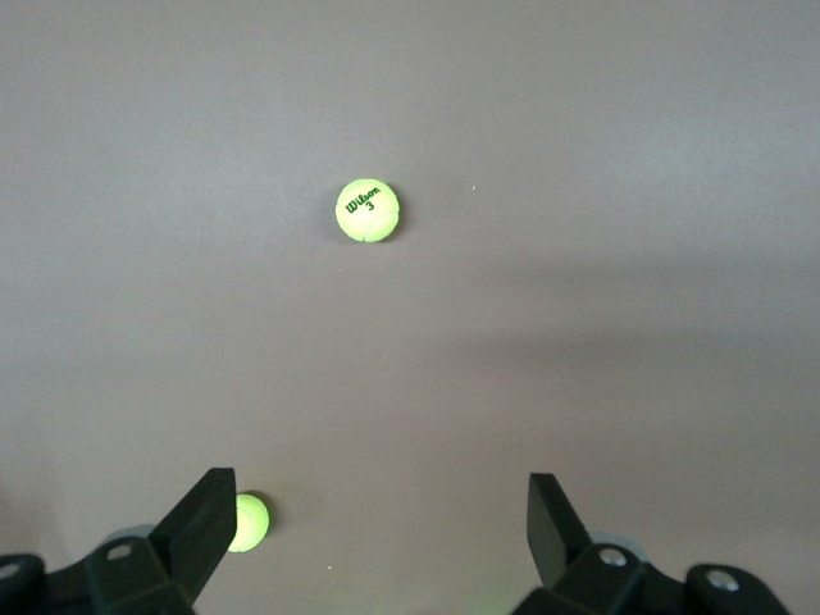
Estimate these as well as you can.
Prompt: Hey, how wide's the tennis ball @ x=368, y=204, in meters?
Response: 0.067 meters

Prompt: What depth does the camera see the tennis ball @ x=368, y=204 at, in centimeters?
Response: 51.9 centimeters

